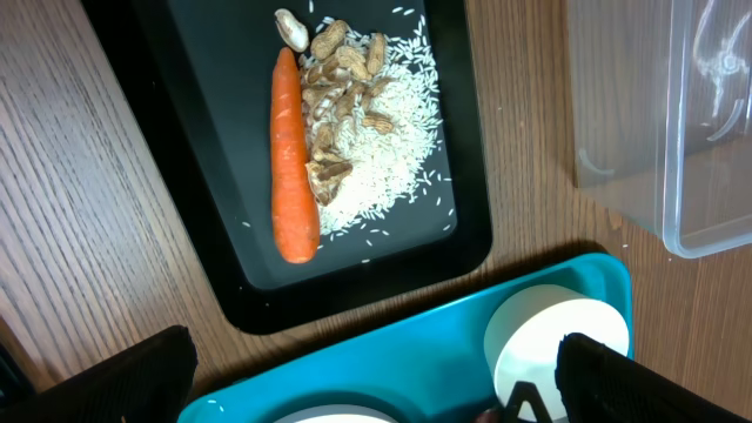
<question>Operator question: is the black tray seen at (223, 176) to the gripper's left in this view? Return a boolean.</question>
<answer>True</answer>
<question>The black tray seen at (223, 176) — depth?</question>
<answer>25.4 centimetres.</answer>
